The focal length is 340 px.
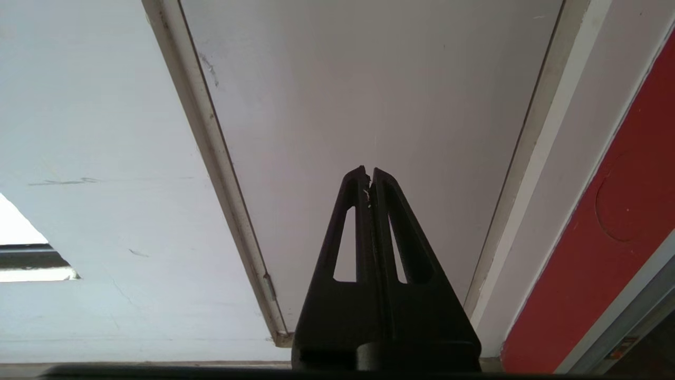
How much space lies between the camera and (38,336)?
102.1 centimetres

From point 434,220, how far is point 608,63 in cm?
38.0

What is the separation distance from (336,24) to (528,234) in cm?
53.8

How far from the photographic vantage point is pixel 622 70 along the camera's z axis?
470 mm

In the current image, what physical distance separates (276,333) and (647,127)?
3.134 ft

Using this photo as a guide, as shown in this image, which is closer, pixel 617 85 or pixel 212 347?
pixel 617 85

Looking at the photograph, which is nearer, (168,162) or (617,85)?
(617,85)

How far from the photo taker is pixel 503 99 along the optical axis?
536 mm

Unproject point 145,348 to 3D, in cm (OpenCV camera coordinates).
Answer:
(-59.4, 48.7, 105.8)

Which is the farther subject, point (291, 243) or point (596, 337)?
point (291, 243)

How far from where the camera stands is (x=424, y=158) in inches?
24.03

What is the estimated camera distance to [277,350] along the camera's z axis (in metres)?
1.048

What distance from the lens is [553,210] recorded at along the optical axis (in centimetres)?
63.8

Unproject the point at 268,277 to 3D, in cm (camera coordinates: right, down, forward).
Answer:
(-17.0, 21.2, 84.8)

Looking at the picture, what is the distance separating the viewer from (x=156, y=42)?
0.457 metres

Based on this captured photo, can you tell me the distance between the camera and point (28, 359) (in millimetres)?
1128

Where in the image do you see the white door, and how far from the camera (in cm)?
(369,95), 53.4 cm

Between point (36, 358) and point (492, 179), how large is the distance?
1.479 metres
